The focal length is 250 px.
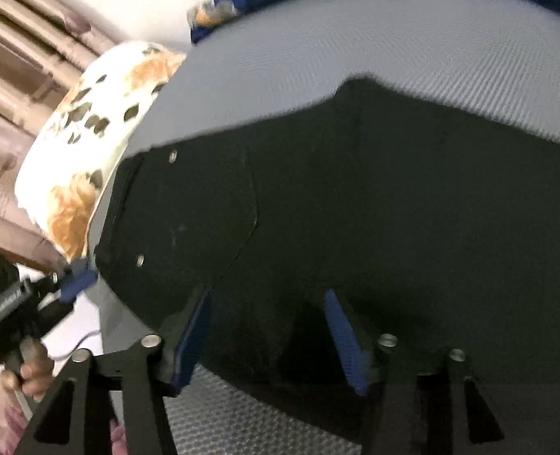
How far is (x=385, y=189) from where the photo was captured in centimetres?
14.3

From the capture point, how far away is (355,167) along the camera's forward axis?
0.516 ft

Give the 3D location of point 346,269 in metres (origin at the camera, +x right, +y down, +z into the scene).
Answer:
(0.038, 0.024, 0.140)

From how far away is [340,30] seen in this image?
228mm

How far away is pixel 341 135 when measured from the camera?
0.557 feet

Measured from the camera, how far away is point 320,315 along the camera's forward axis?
137 millimetres

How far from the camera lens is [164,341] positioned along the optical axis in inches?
2.94

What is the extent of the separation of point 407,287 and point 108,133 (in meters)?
0.576

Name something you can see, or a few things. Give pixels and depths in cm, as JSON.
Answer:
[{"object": "grey mattress", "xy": [351, 55], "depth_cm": 20.2}]

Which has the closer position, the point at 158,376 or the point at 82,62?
the point at 158,376

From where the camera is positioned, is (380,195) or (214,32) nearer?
(380,195)

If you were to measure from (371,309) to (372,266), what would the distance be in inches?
0.94

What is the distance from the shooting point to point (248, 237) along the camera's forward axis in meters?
0.180

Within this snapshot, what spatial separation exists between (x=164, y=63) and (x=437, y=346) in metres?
0.729

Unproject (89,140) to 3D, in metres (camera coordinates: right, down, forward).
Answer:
(-0.416, -0.193, 0.416)

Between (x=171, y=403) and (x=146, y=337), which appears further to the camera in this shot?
(x=171, y=403)

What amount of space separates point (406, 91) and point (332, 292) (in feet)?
0.527

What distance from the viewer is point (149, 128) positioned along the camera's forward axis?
1.295 ft
